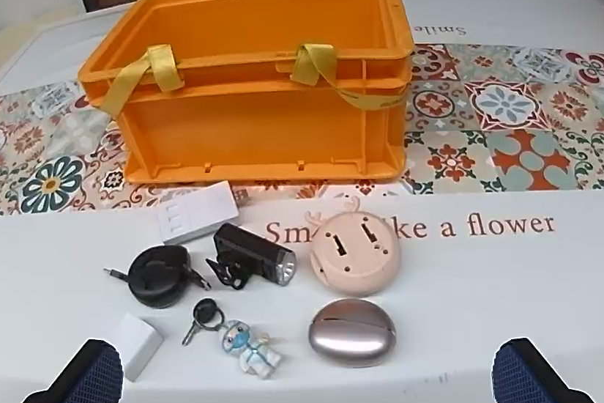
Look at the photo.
How wide is the smooth metal pebble from the gripper's point of view? Roughly is fine. ~6 cm.
Which is more close to camera, the smooth metal pebble or the bike light? The smooth metal pebble.
Tell me how far into the scene the pink round case sits, measured from the camera. Roughly is fine. ~35 cm.
